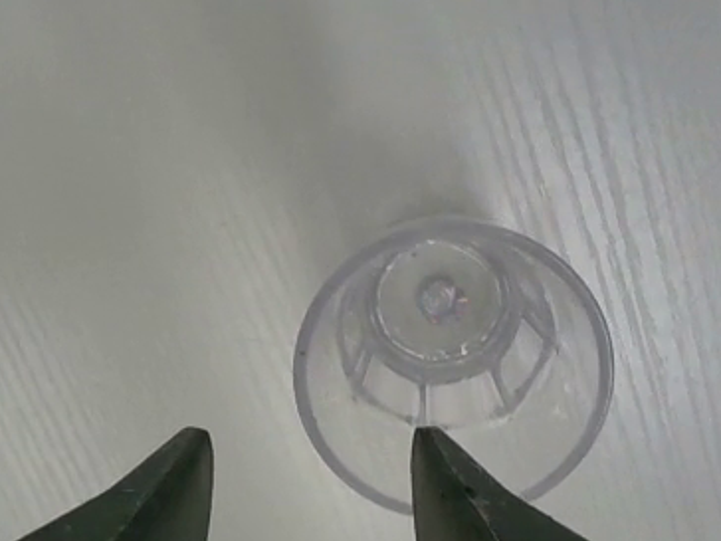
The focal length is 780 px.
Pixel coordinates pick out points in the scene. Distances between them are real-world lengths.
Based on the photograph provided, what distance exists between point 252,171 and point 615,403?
127 millimetres

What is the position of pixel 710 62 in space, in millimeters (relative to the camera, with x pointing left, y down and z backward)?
(-92, -54, -212)

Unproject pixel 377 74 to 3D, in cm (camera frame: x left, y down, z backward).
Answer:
(-0.4, -5.3, -21.6)

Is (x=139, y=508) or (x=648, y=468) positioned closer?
(x=139, y=508)

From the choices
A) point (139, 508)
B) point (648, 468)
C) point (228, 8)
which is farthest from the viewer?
point (648, 468)

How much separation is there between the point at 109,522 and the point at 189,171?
0.475 ft

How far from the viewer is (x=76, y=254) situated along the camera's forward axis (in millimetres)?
230

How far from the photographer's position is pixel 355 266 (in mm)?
227

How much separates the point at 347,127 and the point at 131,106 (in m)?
0.061

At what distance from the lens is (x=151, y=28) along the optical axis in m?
0.216

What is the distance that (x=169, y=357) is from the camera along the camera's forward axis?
23.6 cm

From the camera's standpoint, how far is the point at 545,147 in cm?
21.8

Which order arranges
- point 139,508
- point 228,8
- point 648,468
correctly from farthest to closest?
point 648,468 → point 228,8 → point 139,508

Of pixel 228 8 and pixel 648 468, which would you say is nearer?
pixel 228 8

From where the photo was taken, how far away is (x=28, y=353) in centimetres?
23.8

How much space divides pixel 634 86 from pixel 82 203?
158mm

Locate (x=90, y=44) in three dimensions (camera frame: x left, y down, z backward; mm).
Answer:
(75, -62, -218)

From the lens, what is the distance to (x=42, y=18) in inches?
8.53

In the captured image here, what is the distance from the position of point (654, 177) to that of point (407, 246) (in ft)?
0.230

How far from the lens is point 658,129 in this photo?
0.708ft

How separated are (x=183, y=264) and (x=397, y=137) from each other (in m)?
0.072

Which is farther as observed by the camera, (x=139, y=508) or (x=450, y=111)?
(x=450, y=111)

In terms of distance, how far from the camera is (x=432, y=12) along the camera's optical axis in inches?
8.35
